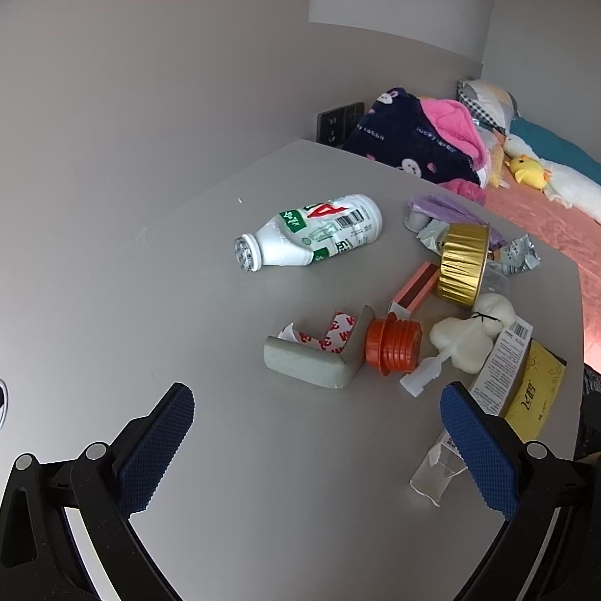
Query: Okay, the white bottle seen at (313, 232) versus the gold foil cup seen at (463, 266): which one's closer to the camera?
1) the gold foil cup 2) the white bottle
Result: 1) the gold foil cup
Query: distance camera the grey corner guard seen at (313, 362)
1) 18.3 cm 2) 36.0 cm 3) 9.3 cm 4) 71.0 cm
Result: 1) 18.3 cm
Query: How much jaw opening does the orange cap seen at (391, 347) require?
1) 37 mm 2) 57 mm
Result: 1) 37 mm
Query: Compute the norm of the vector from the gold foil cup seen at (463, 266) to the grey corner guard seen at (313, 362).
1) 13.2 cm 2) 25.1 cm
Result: 1) 13.2 cm
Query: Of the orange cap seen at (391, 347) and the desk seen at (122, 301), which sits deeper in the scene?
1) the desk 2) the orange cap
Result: 1) the desk
